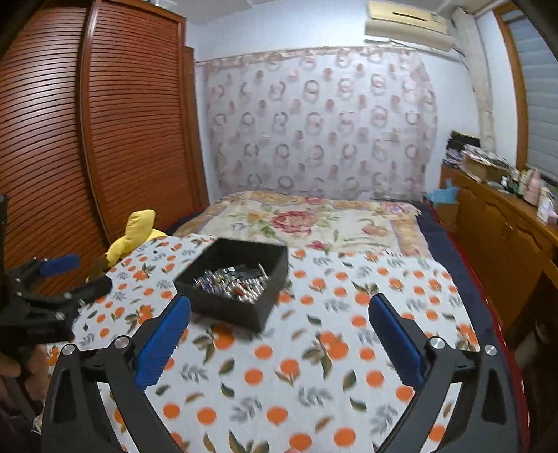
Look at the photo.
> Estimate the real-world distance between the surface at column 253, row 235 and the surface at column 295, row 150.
About 1.27 m.
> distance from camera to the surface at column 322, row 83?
About 1.71 m.
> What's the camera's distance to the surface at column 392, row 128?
About 1.70 m.
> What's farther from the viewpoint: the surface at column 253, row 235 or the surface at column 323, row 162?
The surface at column 323, row 162.
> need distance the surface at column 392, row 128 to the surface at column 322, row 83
About 0.77 m.
